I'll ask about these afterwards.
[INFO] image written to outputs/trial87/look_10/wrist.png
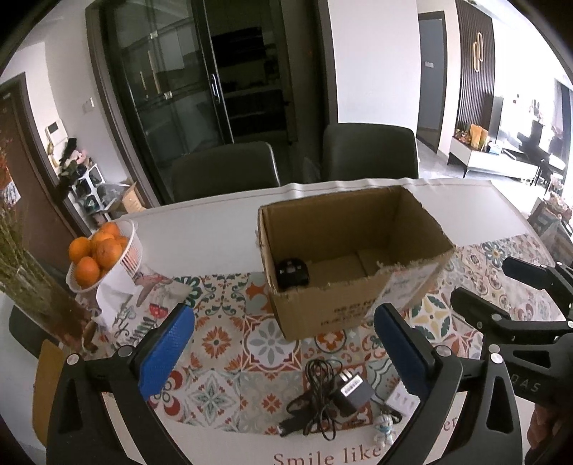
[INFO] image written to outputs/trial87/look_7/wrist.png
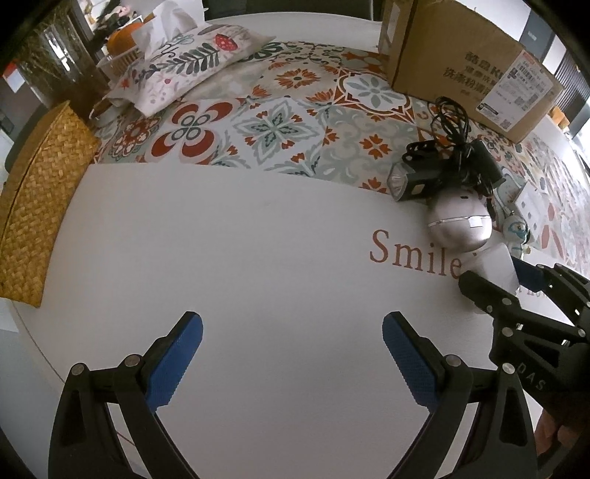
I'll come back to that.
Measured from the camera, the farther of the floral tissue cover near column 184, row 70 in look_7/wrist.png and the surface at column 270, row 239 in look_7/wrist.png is the floral tissue cover near column 184, row 70 in look_7/wrist.png.
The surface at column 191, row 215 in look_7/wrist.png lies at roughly 167mm from the camera.
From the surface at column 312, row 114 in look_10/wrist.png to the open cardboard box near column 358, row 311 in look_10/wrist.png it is 1509mm.
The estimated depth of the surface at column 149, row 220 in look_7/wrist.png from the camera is 168mm.
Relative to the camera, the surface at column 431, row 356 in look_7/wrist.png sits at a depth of 67mm.
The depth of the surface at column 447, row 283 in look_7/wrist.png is 142mm.
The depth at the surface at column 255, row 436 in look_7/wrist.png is 119mm.
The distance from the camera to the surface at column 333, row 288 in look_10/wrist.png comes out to 212mm.
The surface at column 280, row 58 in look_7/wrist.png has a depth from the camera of 237mm.
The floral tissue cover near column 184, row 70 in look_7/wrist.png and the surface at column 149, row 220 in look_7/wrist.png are 190mm apart.
